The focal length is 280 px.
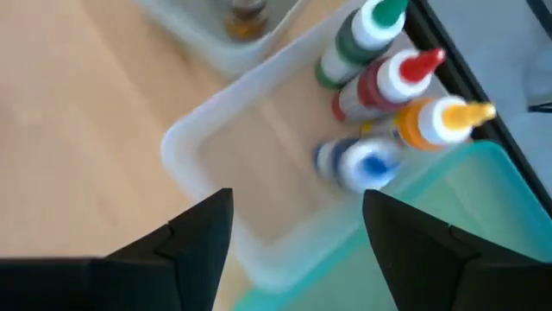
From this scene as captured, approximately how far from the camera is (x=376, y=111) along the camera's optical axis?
20.2cm

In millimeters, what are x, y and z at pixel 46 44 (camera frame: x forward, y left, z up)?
(233, 192, 91)

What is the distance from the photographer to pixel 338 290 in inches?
9.86

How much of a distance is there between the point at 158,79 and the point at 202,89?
0.038m

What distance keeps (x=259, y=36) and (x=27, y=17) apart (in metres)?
0.194

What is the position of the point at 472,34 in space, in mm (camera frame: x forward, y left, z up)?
(1181, -840, 503)

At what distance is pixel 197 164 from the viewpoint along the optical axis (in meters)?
0.242

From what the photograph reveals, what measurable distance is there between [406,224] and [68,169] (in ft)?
0.850

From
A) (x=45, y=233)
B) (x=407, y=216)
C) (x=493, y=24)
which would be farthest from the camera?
(x=493, y=24)

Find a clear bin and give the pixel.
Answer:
(207, 130)

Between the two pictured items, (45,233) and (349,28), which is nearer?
(349,28)

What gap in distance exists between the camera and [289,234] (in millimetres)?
248

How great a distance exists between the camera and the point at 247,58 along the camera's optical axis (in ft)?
0.795

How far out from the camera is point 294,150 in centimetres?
25.2

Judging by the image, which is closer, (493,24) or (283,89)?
(283,89)

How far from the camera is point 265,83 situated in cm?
23.4

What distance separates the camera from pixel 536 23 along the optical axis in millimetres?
1214

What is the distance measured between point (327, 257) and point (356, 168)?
7.7 cm
